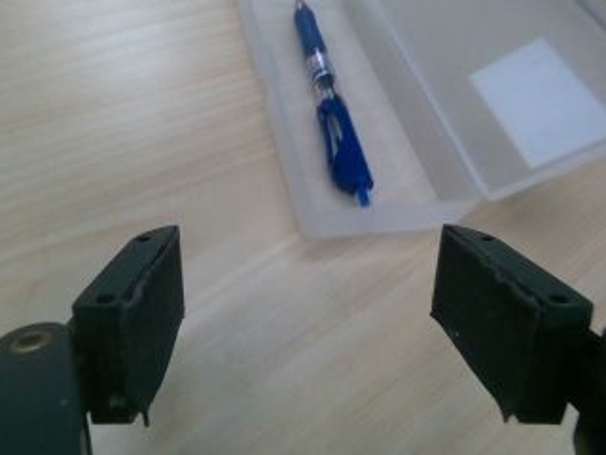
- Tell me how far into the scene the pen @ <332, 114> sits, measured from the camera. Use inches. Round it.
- 7 inches
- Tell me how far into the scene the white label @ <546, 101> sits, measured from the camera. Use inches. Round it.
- 7 inches
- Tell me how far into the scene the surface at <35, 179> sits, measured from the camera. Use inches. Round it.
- 6 inches
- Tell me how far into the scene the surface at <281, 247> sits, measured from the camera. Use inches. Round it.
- 6 inches
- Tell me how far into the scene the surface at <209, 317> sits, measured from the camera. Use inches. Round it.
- 5 inches
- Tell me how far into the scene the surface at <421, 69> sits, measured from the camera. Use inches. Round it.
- 8 inches
